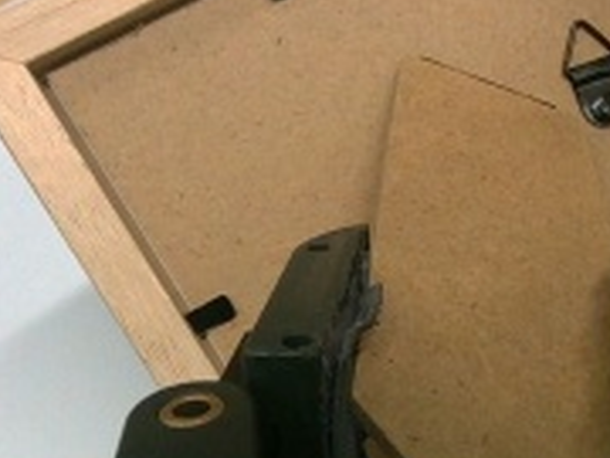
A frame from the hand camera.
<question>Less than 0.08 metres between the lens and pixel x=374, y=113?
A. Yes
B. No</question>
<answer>B</answer>
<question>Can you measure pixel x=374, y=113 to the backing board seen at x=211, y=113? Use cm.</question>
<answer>2.5 centimetres.</answer>
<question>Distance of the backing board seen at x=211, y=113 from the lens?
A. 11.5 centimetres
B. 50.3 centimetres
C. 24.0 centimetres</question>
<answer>A</answer>
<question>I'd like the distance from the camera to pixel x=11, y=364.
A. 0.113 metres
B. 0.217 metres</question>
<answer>B</answer>
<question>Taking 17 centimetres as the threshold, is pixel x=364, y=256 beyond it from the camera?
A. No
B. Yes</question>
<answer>A</answer>
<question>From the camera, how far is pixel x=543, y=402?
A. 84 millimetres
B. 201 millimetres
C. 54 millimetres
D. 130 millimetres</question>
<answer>A</answer>
